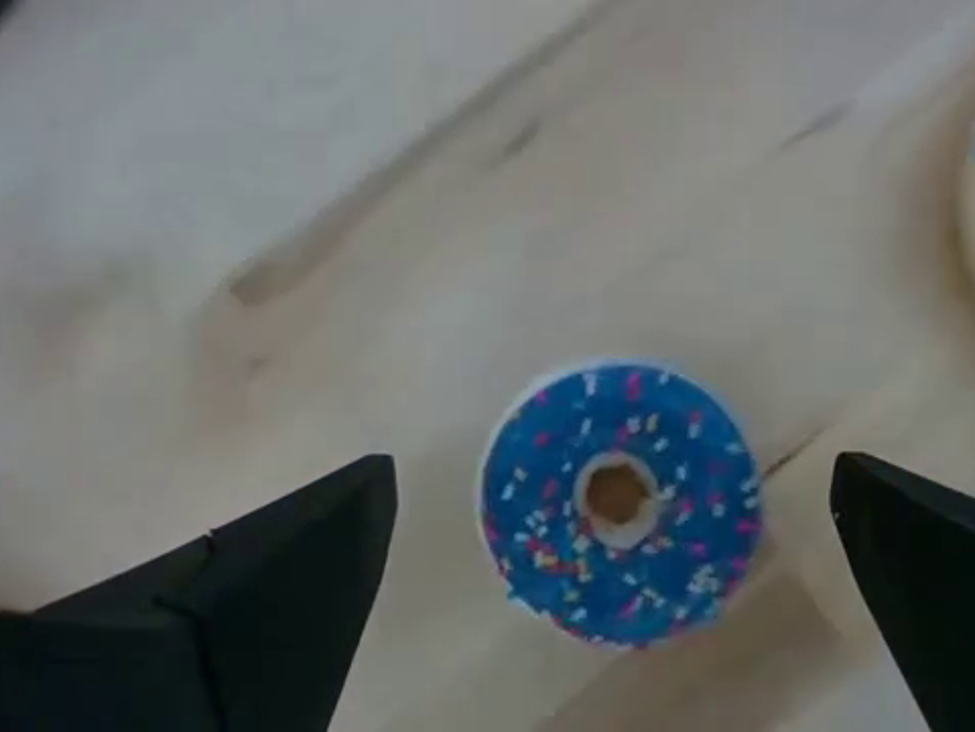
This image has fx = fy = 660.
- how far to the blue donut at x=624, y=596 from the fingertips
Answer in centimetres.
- approx 2 centimetres
